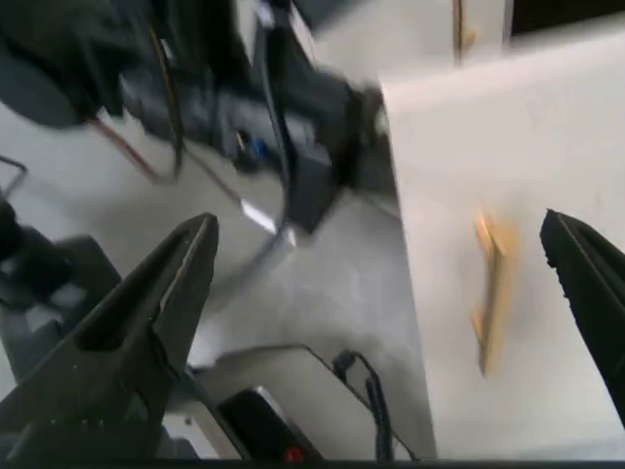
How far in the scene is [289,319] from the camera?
102.4 centimetres

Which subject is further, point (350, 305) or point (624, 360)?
point (350, 305)

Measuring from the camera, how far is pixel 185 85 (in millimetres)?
267

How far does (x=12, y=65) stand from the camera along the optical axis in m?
0.28

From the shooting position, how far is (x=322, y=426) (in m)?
0.71

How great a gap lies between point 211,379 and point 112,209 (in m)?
0.35

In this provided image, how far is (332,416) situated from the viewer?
718mm

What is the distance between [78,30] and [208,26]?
0.08 meters

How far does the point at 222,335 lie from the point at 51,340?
1.767ft

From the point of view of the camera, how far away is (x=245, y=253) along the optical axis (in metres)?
1.05

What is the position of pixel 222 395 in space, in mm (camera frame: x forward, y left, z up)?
(733, 150, -270)

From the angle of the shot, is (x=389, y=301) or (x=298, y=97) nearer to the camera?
(x=298, y=97)

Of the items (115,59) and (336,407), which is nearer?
(115,59)

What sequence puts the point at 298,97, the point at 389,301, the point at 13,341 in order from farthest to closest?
the point at 389,301 > the point at 13,341 > the point at 298,97

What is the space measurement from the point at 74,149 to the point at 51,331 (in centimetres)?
29.5

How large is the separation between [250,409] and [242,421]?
0.83 inches

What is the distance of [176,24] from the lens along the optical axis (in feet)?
0.80

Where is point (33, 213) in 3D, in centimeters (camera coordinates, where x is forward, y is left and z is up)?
(73.1, 45.0, 3.5)

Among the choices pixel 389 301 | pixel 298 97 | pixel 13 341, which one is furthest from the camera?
pixel 389 301

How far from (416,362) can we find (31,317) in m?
0.66

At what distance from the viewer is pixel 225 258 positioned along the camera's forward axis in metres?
1.03

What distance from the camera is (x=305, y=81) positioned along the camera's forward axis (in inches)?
10.05

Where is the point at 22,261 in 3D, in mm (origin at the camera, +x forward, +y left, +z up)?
(543, 346, -32)
